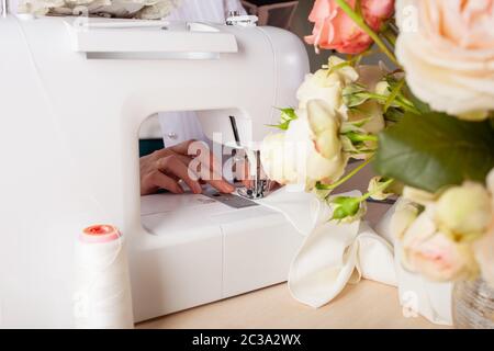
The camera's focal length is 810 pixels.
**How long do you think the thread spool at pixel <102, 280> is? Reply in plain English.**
99mm, roughly.

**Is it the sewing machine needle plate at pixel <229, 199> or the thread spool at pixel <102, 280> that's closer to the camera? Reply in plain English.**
Looks like the thread spool.

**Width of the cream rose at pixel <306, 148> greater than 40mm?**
Yes

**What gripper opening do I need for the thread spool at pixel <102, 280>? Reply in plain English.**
52mm, roughly.

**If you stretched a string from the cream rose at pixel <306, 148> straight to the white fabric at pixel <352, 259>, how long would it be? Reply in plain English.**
I'd say 315mm.

